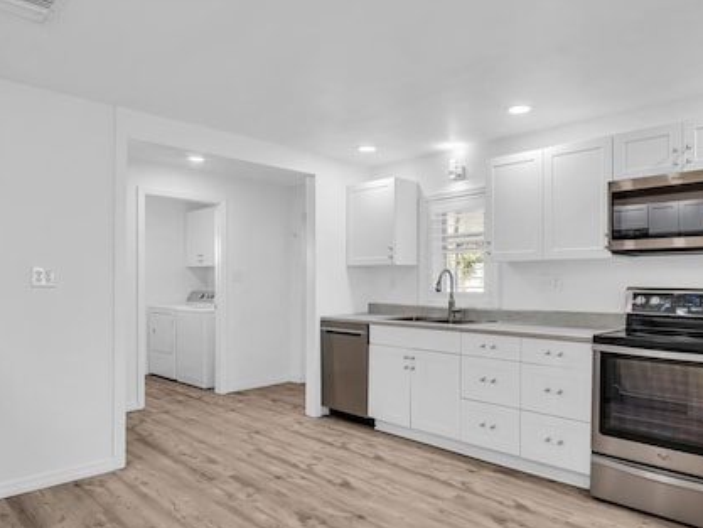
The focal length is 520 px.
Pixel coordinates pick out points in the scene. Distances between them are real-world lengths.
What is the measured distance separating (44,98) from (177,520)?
2.60 meters

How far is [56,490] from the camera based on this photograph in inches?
128

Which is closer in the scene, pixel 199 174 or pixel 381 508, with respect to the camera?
pixel 381 508

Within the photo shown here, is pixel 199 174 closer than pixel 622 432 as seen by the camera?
No

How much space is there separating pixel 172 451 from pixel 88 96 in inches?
96.9

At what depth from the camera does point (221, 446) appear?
13.0ft

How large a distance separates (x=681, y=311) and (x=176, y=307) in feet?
17.5

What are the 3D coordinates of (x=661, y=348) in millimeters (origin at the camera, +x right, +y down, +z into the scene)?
(1627, 441, 2576)

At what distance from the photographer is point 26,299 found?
10.8 feet

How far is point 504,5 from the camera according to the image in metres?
2.17

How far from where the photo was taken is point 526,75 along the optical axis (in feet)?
9.41

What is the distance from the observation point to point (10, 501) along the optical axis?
10.2 feet

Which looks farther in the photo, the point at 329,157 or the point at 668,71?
the point at 329,157

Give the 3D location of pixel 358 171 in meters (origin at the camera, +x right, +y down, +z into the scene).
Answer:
(0.08, -0.91, 5.19)

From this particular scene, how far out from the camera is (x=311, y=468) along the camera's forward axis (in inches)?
136

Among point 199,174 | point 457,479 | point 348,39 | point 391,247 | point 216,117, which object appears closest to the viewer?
point 348,39

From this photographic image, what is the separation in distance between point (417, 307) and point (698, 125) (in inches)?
106

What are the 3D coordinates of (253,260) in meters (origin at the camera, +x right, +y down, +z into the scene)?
(-1.09, -0.03, 6.10)

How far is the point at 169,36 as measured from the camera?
2617 millimetres

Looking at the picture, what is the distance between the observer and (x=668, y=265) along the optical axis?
3.15 meters

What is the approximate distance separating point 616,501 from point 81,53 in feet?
12.1

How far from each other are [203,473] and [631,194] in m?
3.20

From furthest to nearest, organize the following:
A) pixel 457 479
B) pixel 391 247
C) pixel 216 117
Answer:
pixel 391 247
pixel 216 117
pixel 457 479
